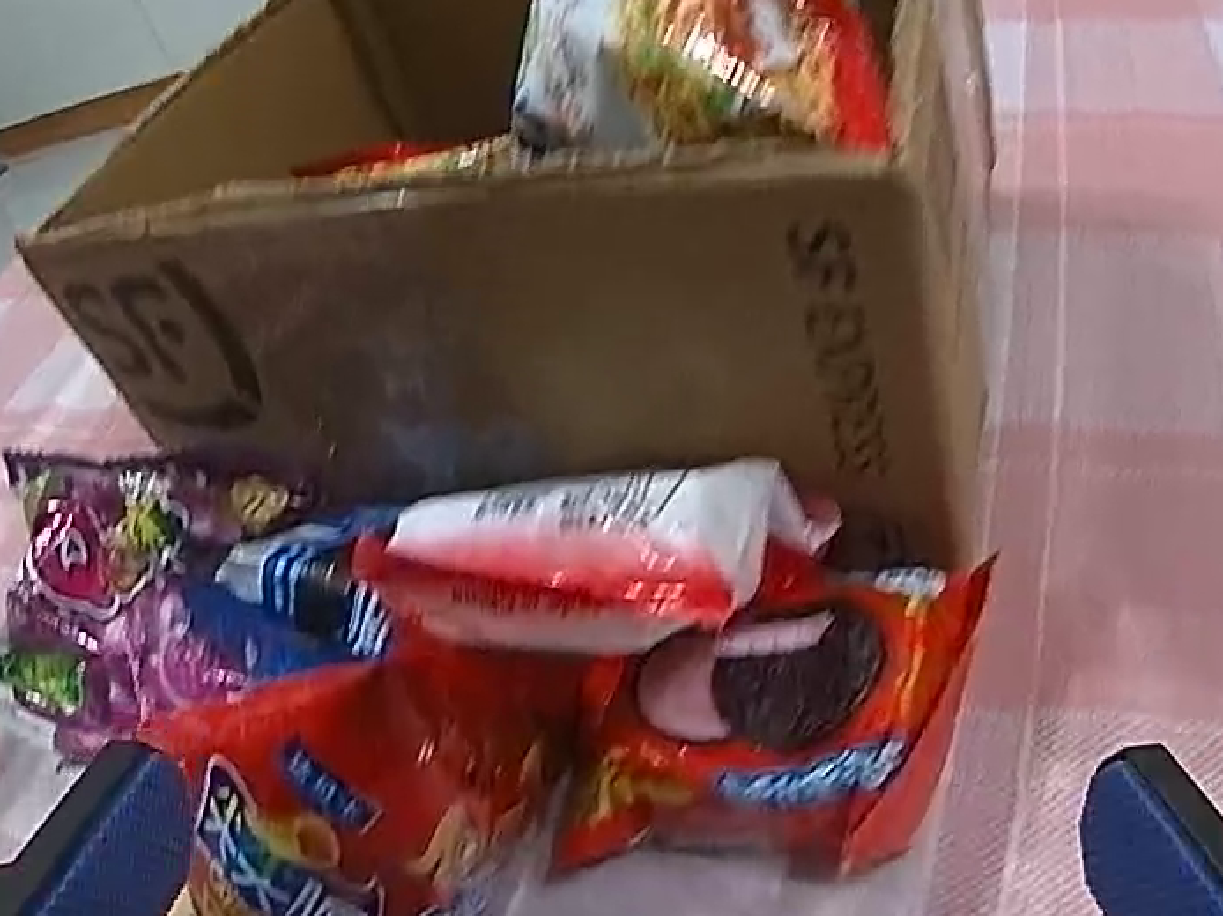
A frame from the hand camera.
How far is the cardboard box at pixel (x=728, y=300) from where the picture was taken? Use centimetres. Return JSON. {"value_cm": 18.6}
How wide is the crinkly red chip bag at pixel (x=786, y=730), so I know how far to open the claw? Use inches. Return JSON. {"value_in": 2.7}
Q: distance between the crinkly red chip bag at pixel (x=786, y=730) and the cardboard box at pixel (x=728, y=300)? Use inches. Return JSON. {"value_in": 3.0}
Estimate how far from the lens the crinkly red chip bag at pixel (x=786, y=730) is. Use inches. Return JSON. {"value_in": 7.4}
